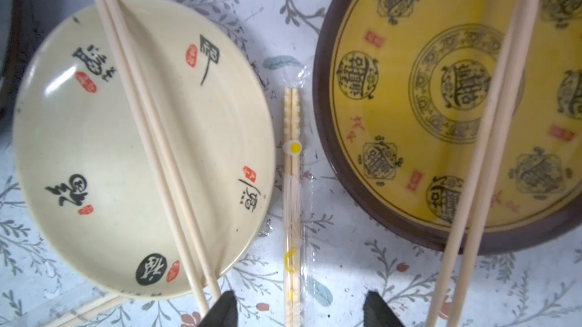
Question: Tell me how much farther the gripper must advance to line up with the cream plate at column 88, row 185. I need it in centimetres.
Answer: 6.2 cm

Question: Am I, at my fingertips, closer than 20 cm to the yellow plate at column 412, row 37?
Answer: yes

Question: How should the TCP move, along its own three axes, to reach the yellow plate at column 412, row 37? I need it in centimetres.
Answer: 5.7 cm to the right; 9.4 cm up; 7.5 cm forward

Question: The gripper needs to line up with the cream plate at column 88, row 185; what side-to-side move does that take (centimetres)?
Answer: 13.4 cm to the left

